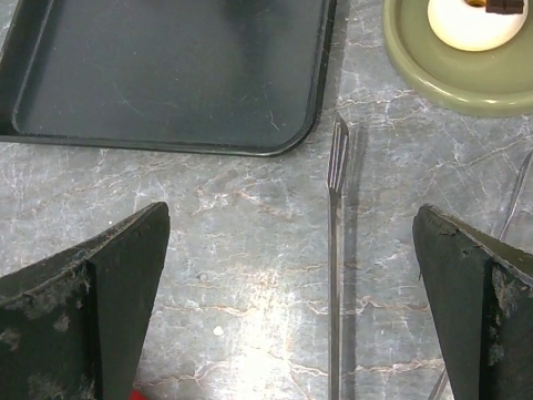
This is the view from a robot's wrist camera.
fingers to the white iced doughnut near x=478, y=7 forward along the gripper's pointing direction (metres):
0.198
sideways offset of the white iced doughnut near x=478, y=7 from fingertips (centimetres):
13.5 right
